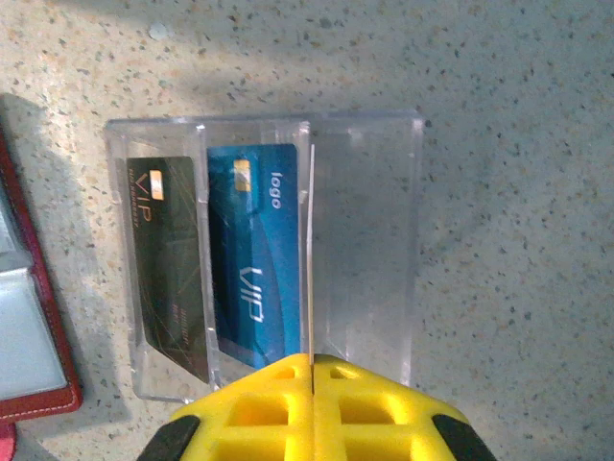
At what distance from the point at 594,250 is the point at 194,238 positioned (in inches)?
7.45

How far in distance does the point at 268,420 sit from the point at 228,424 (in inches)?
0.45

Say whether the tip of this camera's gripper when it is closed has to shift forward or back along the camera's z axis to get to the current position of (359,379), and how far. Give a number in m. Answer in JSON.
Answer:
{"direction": "back", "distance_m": 0.018}

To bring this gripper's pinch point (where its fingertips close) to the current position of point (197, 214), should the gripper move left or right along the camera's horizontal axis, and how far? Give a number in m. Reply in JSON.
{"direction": "left", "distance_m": 0.039}

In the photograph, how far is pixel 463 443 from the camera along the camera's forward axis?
0.055 m

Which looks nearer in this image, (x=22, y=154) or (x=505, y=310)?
(x=22, y=154)

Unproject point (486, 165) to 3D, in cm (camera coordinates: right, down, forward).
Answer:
(8.3, -3.2, 17.4)

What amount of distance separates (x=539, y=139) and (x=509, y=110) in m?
0.020

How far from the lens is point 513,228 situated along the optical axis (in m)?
0.180

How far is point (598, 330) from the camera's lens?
193 mm

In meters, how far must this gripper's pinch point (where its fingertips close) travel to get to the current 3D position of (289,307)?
0.035

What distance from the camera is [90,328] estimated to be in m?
0.184

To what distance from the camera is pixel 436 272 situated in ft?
0.603

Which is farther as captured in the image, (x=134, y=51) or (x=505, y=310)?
(x=505, y=310)

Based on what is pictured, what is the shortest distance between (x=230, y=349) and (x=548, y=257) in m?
0.157

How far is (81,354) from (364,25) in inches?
8.10

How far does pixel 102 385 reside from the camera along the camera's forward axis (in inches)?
7.50

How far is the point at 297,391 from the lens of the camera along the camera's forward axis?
0.071 metres

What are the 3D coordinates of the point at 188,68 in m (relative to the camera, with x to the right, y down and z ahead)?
(-0.052, -0.072, 0.162)

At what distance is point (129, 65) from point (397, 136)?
122 millimetres

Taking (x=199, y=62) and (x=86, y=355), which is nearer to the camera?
(x=199, y=62)

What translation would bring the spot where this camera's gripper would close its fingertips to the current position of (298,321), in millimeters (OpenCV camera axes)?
(-5, -6, 32)

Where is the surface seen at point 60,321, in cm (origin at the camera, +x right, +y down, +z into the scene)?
(-12.2, 4.3, 18.3)

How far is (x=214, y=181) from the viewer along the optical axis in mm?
131

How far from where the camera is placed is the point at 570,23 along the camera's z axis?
162mm
